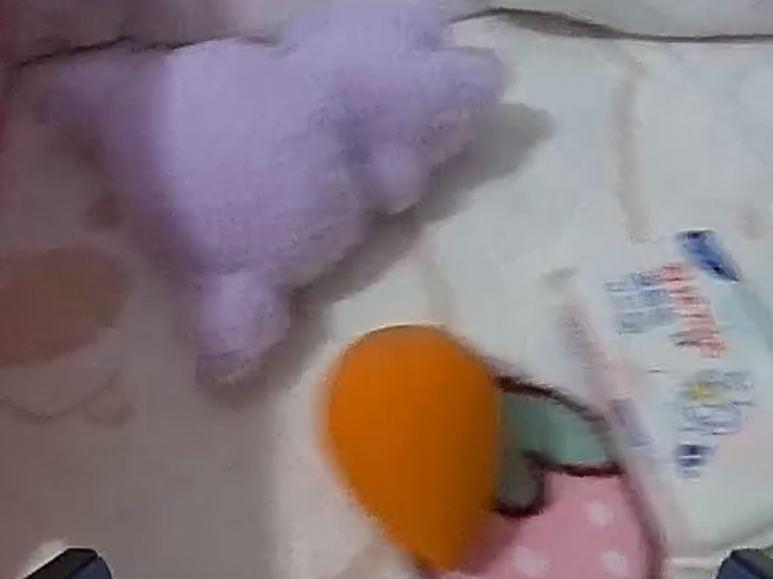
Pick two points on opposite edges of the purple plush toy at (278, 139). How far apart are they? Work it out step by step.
True span ≈ 9.8 cm
Edge pixels: (135, 227), (451, 34)
Apparent span = sqrt((451 - 135)^2 + (227 - 34)^2) = 370 px
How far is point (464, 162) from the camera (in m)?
0.276
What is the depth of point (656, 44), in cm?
30.6
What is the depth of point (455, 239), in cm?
26.5
